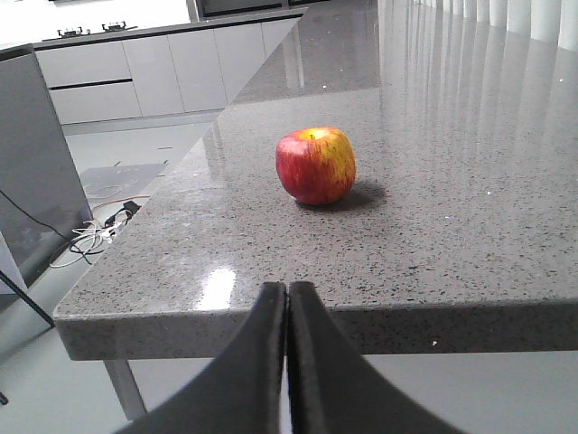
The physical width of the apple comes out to 2.7 inches.
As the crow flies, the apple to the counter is 5.2 inches.
